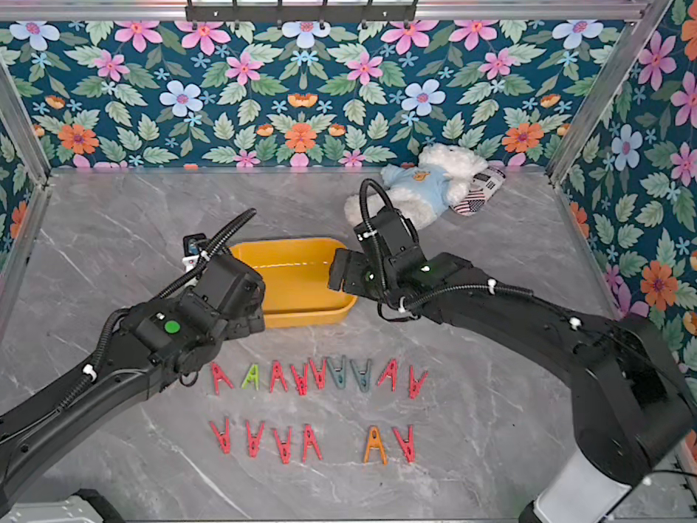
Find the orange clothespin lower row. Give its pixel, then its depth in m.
(374, 440), 0.843 m
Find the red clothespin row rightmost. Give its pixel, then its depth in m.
(415, 385), 0.901 m
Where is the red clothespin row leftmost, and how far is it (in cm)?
(217, 372), 91.9 cm
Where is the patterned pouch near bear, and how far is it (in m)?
(483, 184), 1.155 m
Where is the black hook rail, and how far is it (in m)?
(235, 13), 0.941 m
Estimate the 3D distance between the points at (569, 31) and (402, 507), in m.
0.876
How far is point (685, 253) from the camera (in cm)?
90.1
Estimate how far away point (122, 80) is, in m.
1.082
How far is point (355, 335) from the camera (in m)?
0.973
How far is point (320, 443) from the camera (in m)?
0.856
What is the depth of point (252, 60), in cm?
104.9
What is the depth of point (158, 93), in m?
1.105
